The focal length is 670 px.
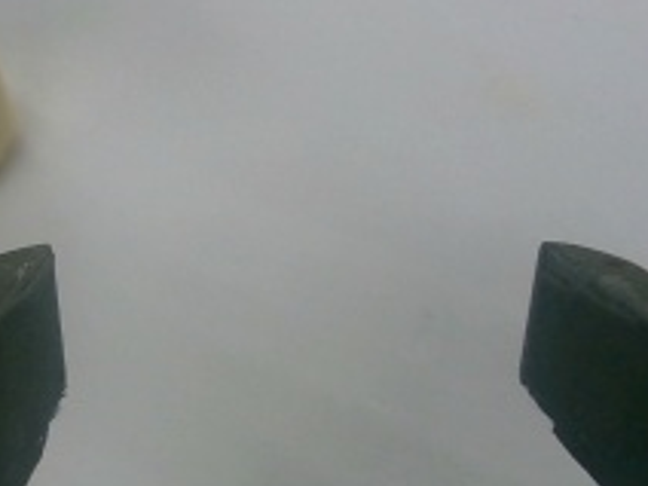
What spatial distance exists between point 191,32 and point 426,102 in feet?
0.303

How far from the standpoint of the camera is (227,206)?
20.3 centimetres

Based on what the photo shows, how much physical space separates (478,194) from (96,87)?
0.136m

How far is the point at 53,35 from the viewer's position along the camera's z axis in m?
0.249

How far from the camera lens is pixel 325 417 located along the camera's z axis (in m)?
0.164

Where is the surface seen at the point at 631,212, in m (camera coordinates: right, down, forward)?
(0.090, -0.009, 0.208)

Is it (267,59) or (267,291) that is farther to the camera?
(267,59)

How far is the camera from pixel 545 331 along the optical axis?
9.9cm

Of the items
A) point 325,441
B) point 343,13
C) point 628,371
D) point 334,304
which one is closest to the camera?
point 628,371

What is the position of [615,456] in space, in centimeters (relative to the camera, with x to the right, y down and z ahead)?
(3.6, 2.7, 8.6)

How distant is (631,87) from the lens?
0.789 feet

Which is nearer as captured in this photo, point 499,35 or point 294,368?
point 294,368

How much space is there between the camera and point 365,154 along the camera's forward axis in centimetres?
21.8

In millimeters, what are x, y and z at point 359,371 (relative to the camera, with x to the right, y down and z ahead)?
(9, 33, 172)

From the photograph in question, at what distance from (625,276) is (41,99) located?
20.2cm

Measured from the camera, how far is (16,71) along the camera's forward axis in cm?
23.7

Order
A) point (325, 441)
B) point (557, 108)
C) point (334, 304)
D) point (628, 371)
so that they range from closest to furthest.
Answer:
1. point (628, 371)
2. point (325, 441)
3. point (334, 304)
4. point (557, 108)

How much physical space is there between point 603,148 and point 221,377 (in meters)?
0.142

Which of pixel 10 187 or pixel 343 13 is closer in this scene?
pixel 10 187

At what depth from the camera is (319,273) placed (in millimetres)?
189

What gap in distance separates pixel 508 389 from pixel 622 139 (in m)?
0.101

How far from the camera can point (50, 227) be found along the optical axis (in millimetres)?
195

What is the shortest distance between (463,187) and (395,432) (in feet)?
0.272
